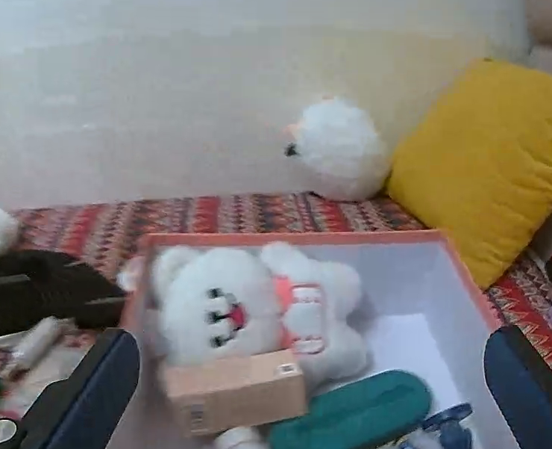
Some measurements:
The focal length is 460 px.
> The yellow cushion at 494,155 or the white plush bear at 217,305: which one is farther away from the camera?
the yellow cushion
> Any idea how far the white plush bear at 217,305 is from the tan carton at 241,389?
81 millimeters
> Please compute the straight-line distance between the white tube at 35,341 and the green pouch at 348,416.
364 millimeters
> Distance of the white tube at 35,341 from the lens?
484 millimeters
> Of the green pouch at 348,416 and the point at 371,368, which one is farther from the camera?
the point at 371,368
